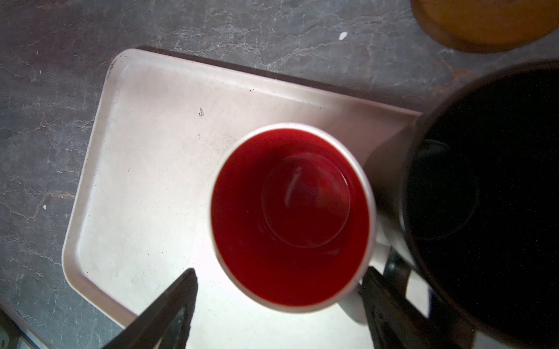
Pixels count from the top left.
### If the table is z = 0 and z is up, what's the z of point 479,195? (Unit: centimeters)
Relative to the table, the height of point 479,195 is 1.6 cm.

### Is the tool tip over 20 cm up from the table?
no

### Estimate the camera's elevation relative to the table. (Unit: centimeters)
The lens's height over the table is 17.7 cm.

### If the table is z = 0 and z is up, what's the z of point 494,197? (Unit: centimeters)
Point 494,197 is 2.7 cm above the table.

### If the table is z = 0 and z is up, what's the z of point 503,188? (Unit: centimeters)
Point 503,188 is 3.3 cm above the table.

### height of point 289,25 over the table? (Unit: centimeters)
Point 289,25 is 0.0 cm above the table.

